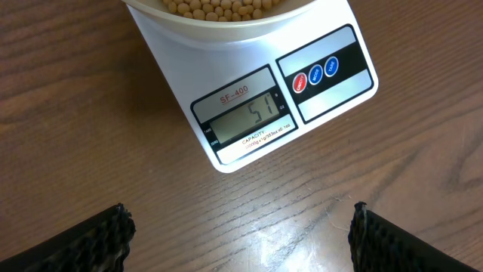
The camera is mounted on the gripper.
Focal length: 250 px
Let's figure out how wide the display is.
0.02 metres
Along its longest axis, how long is the display?
A: 0.02 metres
B: 0.05 metres
C: 0.03 metres
B
If I'm looking through this camera, how far away is the scale?
A: 0.03 metres
B: 0.06 metres
C: 0.10 metres
D: 0.19 metres
D
